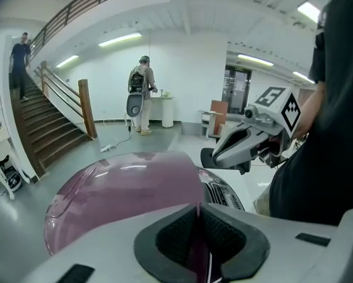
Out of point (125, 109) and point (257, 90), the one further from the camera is point (257, 90).
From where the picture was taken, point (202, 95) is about 2.70 m away.
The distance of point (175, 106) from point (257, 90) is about 3.84 m.
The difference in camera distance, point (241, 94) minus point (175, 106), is 1.25 m.
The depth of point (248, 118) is 0.19 m.
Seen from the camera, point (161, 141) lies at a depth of 2.09 m.
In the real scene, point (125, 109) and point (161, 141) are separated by 1.96 m, point to point.
